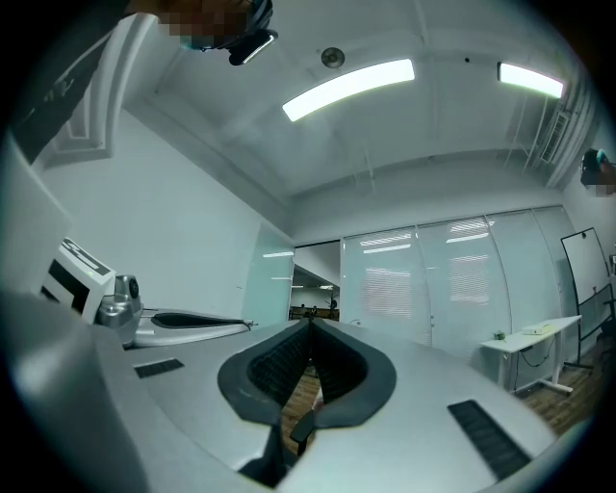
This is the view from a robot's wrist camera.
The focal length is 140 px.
Prompt: what depth is the spot at (x=371, y=158) at
Response: 6.2 ft

Prompt: What distance is the spot at (x=269, y=288) from the camera at?
Response: 6.5 ft

Prompt: How much distance separates the camera from the spot at (x=359, y=304)?
Response: 5.6 ft

Prompt: Which is at a greater distance from the camera, the spot at (x=420, y=246) or the spot at (x=397, y=170)?
Response: The spot at (x=397, y=170)

Prompt: How far is the spot at (x=420, y=246) located from the spot at (x=269, y=288)?
Response: 6.8 ft

Prompt: Can you estimate how far the spot at (x=371, y=158) is from the spot at (x=198, y=284)?
Response: 8.9 ft

Prompt: Which one is closer to the lens, the spot at (x=198, y=284) or the spot at (x=214, y=245), in this image?
Response: The spot at (x=198, y=284)

Prompt: What distance is there between the spot at (x=359, y=304) and the spot at (x=397, y=170)?
Response: 7.4 ft

